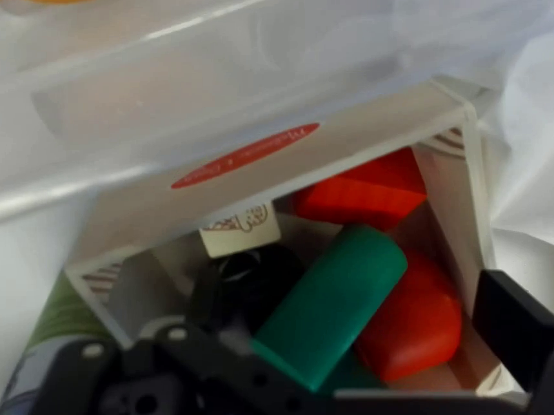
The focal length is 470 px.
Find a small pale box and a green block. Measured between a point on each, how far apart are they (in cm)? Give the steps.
Small pale box: pixel (453, 187), depth ≈ 15.5 cm
Green block: pixel (331, 306), depth ≈ 16.2 cm
Difference in the image plane ≈ 5.6 cm
Depth difference = 16.2 - 15.5 = 0.7 cm
Total distance = sqrt(difference in the image plane^2 + depth difference^2) = sqrt(5.6^2 + 0.7^2) = 5.6 cm
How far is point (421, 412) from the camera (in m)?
0.091
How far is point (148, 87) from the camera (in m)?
0.174
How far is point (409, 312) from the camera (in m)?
0.184
